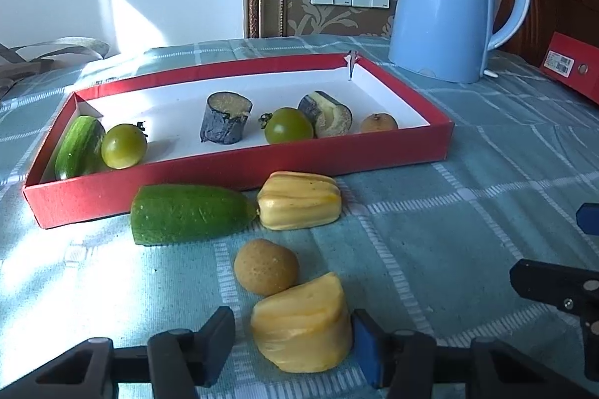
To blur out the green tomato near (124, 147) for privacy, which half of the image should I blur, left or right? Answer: left
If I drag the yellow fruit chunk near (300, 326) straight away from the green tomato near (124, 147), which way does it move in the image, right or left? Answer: right
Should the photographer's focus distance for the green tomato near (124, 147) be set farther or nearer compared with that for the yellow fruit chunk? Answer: farther
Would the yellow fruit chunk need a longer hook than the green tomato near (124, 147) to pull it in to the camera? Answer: no
